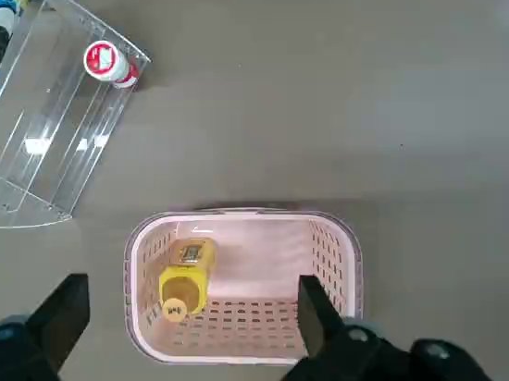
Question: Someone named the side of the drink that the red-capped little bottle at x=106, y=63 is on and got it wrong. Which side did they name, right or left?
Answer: right

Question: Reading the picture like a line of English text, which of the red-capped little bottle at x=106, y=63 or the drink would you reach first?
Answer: the red-capped little bottle

